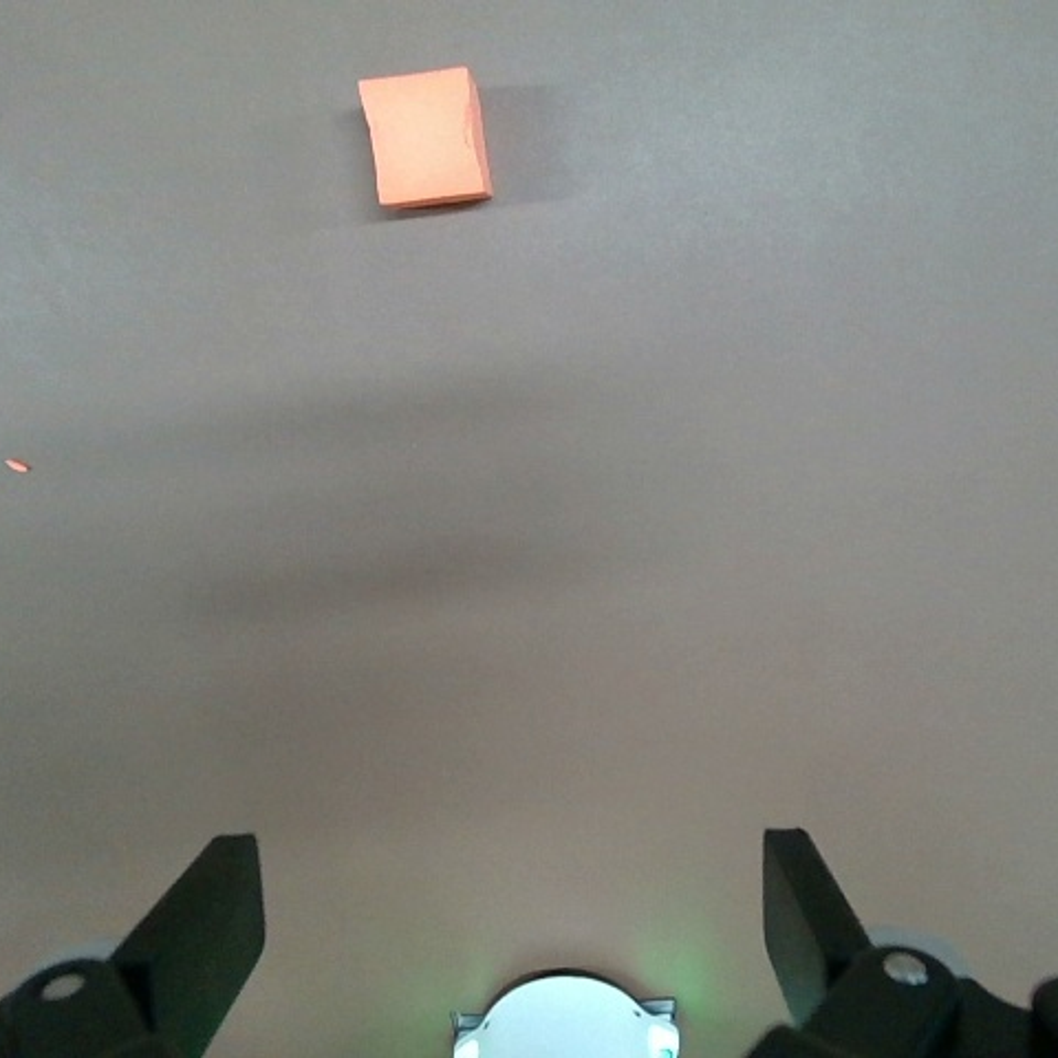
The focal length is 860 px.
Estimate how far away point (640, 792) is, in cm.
63.5
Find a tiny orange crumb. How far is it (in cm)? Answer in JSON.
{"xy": [16, 463], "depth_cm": 56.7}
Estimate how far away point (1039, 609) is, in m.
0.589
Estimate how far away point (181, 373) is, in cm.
54.8
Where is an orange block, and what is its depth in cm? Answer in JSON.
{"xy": [426, 135], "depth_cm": 45.6}
